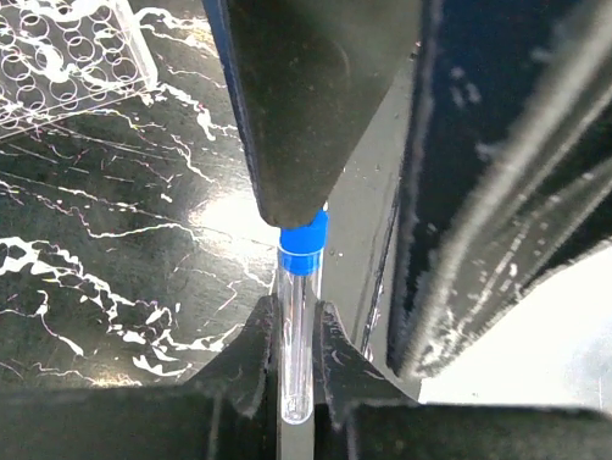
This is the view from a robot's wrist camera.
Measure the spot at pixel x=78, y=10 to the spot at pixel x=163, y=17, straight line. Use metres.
0.055 metres

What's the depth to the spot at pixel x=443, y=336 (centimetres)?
7.3 centimetres

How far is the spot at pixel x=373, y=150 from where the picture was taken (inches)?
15.3 inches

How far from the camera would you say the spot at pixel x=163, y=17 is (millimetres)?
341 millimetres

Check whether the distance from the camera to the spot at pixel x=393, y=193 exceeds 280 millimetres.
yes

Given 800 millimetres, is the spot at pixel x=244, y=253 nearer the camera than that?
yes

